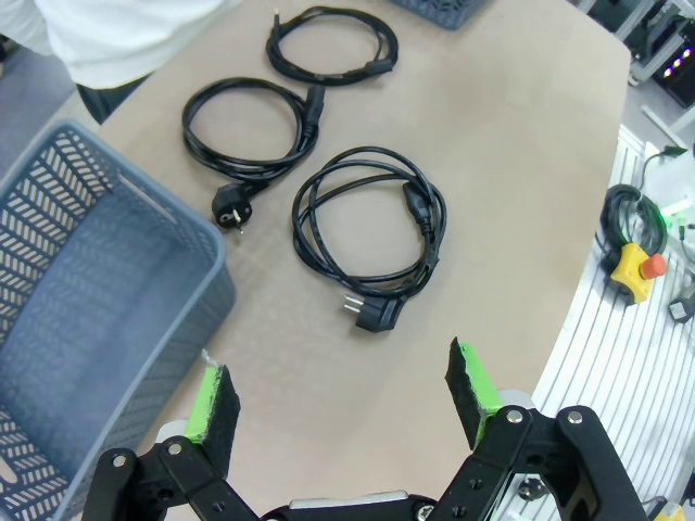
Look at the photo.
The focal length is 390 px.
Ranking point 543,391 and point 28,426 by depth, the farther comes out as point 543,391.
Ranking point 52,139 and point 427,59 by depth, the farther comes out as point 427,59.
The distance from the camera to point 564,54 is 0.538 metres.
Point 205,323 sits 0.304 metres from the camera.
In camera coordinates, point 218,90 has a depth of 0.429 metres.
